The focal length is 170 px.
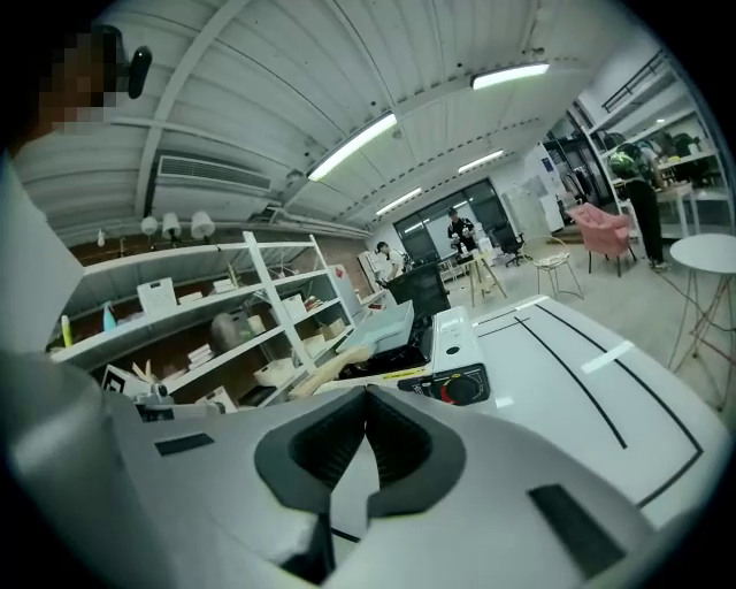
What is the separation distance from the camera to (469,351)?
0.801 feet

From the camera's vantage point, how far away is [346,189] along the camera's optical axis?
9.592 ft

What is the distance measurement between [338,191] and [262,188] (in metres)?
1.63

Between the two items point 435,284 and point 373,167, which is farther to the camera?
point 373,167

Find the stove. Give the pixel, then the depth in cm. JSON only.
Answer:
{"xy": [459, 346], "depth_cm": 27.1}

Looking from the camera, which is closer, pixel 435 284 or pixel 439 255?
pixel 435 284

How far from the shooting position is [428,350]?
308 mm

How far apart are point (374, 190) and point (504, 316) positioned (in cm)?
386.2

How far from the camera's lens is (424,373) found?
0.811 feet

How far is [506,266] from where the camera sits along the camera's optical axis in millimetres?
3557

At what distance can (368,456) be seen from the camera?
0.744ft

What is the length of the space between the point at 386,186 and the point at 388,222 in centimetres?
128.4

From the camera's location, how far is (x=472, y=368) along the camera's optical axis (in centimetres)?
21.3

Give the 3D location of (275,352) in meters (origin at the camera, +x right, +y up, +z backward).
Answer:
(-1.098, -0.604, -1.847)

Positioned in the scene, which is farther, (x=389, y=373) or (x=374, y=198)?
(x=374, y=198)

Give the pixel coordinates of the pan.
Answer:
(386, 326)

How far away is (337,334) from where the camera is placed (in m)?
2.02

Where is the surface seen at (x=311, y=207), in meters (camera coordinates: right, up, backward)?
(-1.110, 1.781, -2.988)

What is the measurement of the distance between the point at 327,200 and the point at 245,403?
336.0 centimetres
